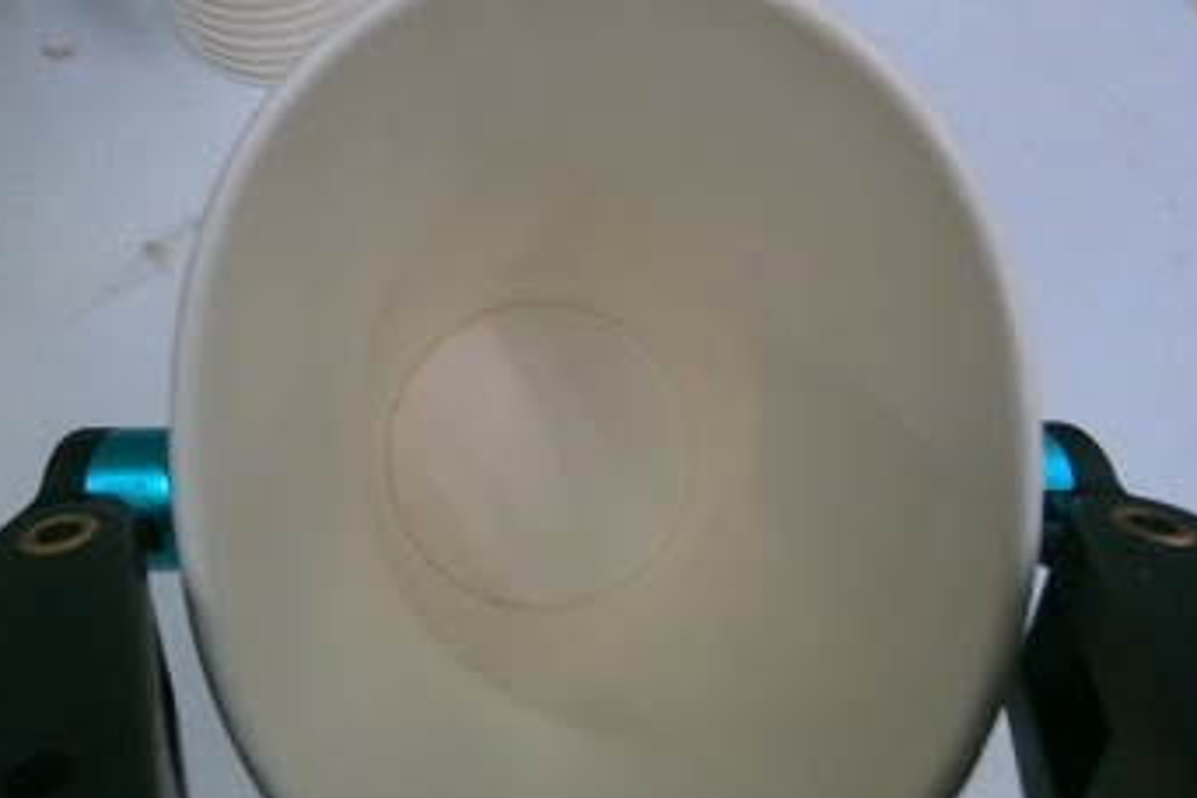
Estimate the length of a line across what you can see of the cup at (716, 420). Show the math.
Actual size ≈ 7.9 cm
Edge pixels: (173, 420), (1037, 420)
Apparent size = 1037 − 173 = 864 px
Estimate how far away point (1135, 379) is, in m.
0.22
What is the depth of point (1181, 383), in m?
0.22
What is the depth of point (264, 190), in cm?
6.9
